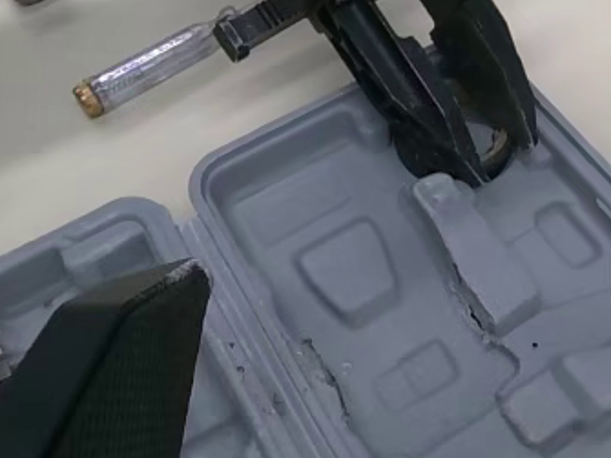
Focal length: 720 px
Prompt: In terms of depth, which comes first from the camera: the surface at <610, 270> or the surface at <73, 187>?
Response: surface at <610, 270>

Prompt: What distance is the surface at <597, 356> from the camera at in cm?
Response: 19.2

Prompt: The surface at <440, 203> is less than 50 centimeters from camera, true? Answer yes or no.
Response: yes

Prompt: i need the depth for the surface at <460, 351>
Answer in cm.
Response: 21.3

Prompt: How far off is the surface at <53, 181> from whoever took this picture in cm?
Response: 27.2

